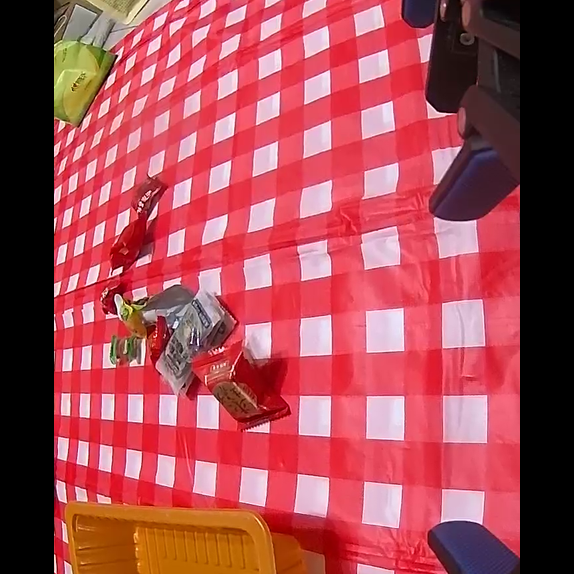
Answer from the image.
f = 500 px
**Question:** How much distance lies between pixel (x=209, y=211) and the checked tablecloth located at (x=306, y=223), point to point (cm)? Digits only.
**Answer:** 12.2

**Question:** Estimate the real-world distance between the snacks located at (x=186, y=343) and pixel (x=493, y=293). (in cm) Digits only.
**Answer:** 25.1

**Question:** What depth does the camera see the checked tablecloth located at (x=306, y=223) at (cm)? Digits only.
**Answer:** 38.0

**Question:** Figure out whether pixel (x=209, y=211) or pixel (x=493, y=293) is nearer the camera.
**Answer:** pixel (x=493, y=293)

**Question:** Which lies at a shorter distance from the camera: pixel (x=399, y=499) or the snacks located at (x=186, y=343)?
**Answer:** pixel (x=399, y=499)

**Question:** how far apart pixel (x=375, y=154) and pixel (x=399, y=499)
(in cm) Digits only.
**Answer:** 24.4

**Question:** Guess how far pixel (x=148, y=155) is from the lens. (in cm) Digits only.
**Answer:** 56.6

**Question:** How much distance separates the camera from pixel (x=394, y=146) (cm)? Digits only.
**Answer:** 34.9

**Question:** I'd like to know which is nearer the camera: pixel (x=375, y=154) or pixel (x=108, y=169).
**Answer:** pixel (x=375, y=154)

